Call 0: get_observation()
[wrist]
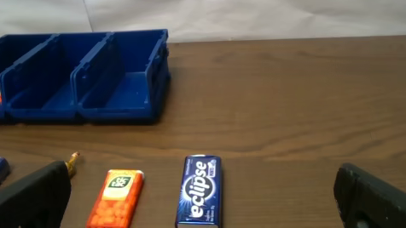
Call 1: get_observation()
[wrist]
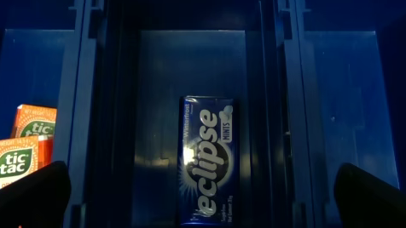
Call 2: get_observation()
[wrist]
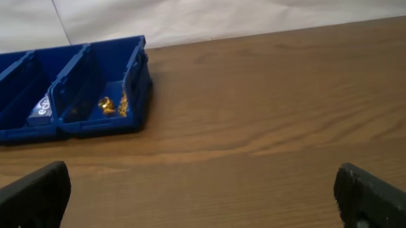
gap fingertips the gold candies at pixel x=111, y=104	36 cm
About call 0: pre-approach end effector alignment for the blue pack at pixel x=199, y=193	left by 1 cm / down by 14 cm
